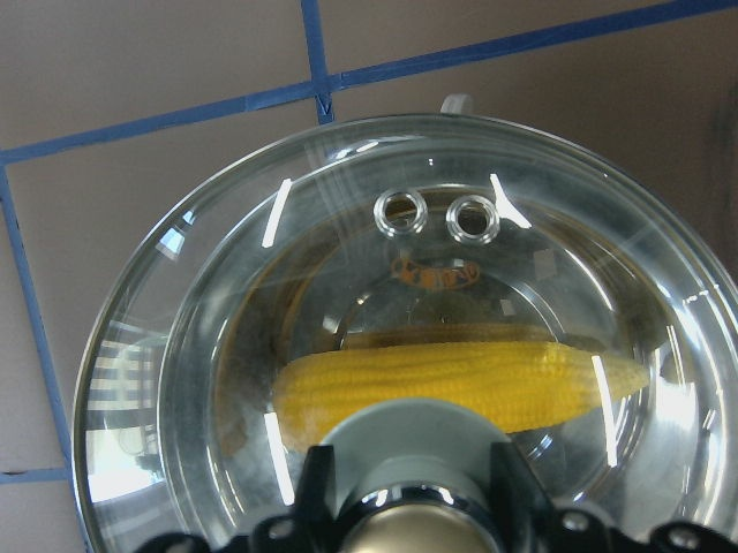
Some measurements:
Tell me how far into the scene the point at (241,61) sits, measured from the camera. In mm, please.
335 millimetres
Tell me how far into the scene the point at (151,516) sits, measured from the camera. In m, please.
0.212 metres
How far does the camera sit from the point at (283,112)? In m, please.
0.335 metres
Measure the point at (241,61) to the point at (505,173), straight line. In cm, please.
20.9 centimetres
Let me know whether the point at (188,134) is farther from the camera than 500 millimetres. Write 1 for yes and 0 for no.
0
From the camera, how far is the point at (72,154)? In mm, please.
365 millimetres
